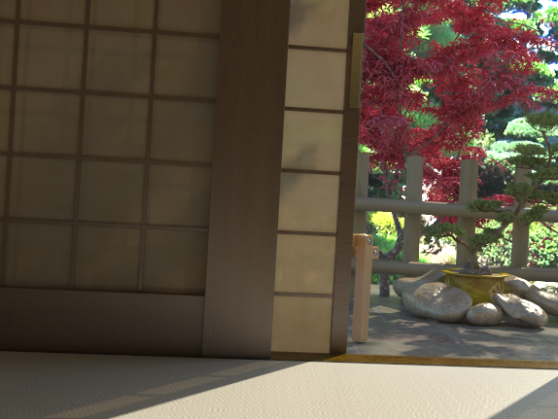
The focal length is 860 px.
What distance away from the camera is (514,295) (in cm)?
520

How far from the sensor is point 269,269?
3303mm

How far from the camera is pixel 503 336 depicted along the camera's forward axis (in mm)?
4681

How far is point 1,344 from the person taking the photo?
10.9 ft

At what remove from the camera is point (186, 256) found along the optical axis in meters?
3.38

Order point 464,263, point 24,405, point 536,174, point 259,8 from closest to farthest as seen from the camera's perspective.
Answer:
1. point 24,405
2. point 259,8
3. point 536,174
4. point 464,263

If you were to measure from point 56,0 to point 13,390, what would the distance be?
58.6 inches

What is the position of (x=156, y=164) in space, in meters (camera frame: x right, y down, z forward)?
(-0.47, -0.17, 3.37)

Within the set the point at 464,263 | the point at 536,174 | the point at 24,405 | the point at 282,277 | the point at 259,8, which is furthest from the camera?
the point at 464,263

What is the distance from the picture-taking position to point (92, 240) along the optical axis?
3.37m

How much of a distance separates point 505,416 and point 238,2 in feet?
5.83

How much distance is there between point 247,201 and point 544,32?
24.2 feet

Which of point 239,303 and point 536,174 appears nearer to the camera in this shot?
point 239,303

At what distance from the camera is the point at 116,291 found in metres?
3.37

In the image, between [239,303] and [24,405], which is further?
[239,303]

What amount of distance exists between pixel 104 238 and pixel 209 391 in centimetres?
89

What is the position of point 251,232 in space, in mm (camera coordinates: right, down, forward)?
(-103, 88, 3296)

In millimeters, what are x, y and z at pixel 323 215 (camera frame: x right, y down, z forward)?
(181, 24, 3505)

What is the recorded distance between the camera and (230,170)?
3.28 metres

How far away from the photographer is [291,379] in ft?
9.75

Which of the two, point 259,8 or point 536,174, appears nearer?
point 259,8

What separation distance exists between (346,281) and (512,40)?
14.2 feet

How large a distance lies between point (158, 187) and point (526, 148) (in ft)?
8.97
